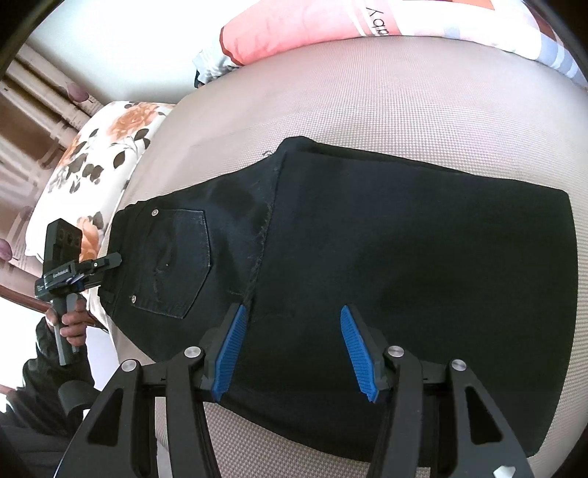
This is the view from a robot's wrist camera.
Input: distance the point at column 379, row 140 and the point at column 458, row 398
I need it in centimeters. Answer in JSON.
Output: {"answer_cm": 19.9}
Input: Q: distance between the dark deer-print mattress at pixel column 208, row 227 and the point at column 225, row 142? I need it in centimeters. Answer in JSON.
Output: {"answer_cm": null}
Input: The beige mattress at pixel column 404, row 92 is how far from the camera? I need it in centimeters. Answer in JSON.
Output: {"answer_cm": 18.3}
